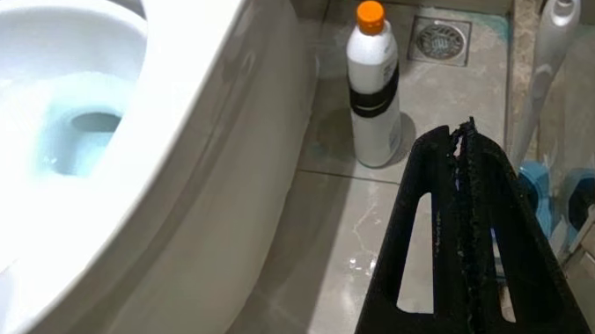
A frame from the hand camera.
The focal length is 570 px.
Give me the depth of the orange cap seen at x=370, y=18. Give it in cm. 63.3 centimeters
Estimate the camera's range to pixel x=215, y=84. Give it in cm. 45.3 centimeters
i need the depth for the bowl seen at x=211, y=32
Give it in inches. 17.9 inches
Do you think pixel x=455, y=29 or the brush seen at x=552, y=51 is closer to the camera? the brush seen at x=552, y=51
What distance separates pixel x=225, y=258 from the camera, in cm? 70.3 centimeters
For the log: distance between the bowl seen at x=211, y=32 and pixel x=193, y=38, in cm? 1.4 centimeters
